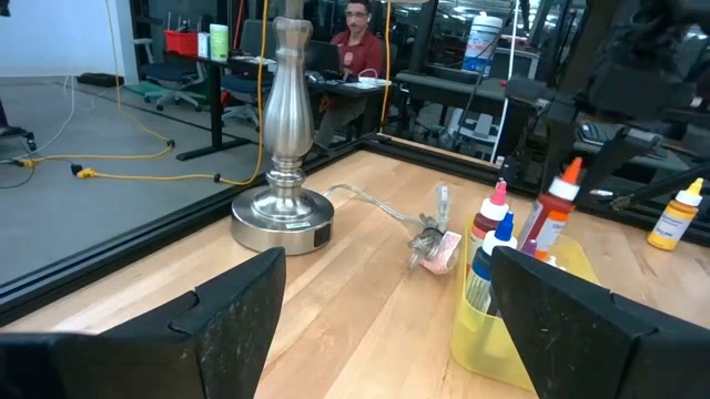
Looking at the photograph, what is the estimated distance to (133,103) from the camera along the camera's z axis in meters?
3.37

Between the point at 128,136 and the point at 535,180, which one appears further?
the point at 128,136

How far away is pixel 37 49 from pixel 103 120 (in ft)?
3.48

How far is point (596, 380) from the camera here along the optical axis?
0.07 metres

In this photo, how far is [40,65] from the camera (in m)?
3.17

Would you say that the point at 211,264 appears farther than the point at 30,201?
No

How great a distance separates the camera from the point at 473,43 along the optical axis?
1.71 meters

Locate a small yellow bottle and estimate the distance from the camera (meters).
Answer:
(677, 216), 0.553 meters

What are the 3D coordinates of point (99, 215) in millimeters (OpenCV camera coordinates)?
(-1227, 59, 1685)

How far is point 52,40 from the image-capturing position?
3.16 metres

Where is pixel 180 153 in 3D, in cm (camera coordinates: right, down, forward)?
(-122.7, -34.3, 246.7)

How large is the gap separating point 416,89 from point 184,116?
9.172 feet

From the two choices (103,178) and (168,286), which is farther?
(103,178)

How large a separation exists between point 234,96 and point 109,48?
1396 millimetres

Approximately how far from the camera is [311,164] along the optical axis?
0.65m

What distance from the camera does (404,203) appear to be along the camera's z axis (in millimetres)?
585

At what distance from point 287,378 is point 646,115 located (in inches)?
13.64

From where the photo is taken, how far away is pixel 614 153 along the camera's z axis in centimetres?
32.9
